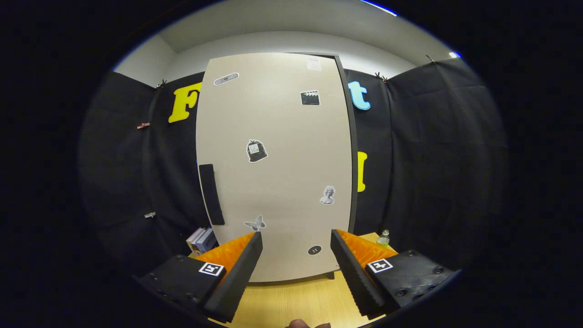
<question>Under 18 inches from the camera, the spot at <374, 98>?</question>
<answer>No</answer>
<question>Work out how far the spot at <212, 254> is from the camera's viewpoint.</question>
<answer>About 3.5 inches</answer>
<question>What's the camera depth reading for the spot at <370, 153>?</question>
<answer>About 35.6 inches</answer>
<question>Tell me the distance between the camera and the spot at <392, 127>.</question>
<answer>About 35.8 inches</answer>
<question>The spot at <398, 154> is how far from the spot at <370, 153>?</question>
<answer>About 9.7 inches</answer>
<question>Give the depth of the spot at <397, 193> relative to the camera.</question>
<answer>About 35.2 inches</answer>
